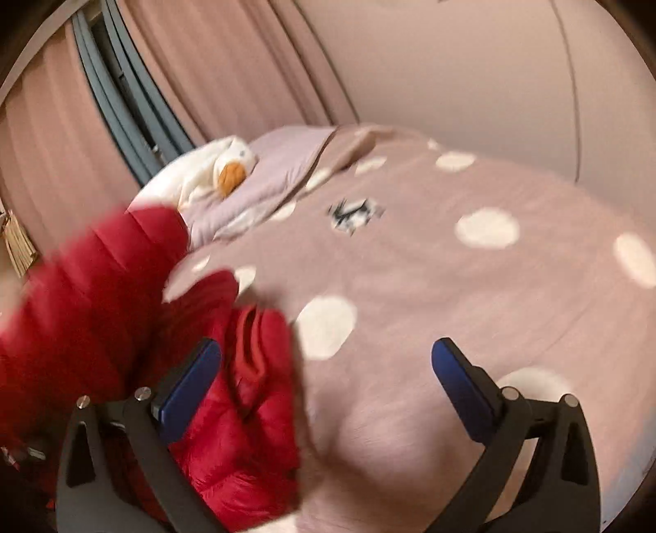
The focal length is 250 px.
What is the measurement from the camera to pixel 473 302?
0.166 metres

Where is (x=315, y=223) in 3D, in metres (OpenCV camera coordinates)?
(-0.019, -0.064, 0.364)

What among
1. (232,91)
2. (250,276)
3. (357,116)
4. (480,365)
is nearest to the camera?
(480,365)

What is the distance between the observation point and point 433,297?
18.8 centimetres

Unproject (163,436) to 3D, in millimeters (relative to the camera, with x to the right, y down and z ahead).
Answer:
(-51, 52, 52)

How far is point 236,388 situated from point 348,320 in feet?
0.347

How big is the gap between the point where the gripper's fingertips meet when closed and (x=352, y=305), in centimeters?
9.3

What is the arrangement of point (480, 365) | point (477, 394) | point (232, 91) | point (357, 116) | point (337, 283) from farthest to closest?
point (357, 116)
point (232, 91)
point (337, 283)
point (480, 365)
point (477, 394)

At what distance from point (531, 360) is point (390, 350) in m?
0.102

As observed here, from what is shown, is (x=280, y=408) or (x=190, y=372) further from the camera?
(x=280, y=408)

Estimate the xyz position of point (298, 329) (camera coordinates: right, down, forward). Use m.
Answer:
(-0.028, 0.056, 0.224)

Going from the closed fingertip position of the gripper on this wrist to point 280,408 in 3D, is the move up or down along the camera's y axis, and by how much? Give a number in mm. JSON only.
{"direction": "down", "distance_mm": 60}

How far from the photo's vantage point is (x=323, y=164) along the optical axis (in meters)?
0.498

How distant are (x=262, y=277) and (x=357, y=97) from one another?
119.7cm

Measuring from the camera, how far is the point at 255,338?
192 mm

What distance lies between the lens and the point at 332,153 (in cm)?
50.5

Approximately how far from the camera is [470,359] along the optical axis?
5.46 inches

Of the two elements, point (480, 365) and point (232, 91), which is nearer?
point (480, 365)

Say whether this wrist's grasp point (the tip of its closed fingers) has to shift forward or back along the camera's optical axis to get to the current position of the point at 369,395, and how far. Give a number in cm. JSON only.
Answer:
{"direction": "forward", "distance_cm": 2.4}

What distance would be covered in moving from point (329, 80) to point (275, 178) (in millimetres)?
970

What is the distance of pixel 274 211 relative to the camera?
459 mm

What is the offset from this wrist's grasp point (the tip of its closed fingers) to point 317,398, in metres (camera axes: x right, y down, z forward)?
(-0.009, 0.058, 0.037)

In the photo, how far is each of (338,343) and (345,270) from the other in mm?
88

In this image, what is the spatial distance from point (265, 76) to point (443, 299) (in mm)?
1311

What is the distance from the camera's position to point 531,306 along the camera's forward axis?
138 millimetres

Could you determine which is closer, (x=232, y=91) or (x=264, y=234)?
(x=264, y=234)

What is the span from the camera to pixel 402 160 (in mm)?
411
